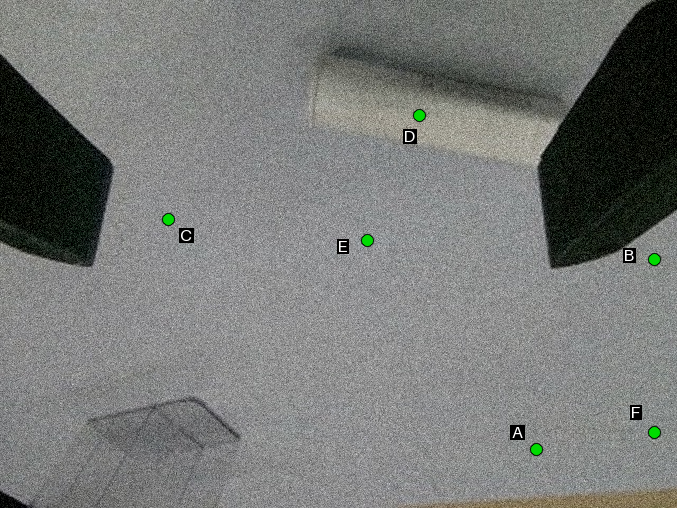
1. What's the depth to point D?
15.4 centimetres
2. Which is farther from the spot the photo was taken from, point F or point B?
Point F
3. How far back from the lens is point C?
23.1 centimetres
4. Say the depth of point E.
21.7 centimetres
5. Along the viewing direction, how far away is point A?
30.1 centimetres
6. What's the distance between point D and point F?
25.4 centimetres
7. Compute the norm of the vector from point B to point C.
22.7 centimetres
